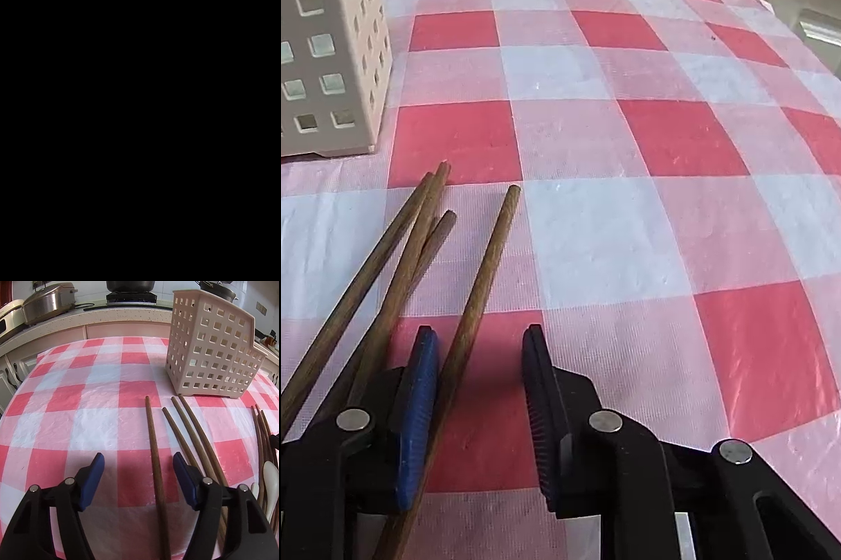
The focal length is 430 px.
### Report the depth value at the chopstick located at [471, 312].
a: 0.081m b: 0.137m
b: 0.137m

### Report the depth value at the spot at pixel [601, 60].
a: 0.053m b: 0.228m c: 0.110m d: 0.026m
b: 0.228m

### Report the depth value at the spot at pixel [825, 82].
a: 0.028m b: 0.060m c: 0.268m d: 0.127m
c: 0.268m

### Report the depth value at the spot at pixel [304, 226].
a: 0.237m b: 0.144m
b: 0.144m

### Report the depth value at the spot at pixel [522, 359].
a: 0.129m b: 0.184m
a: 0.129m

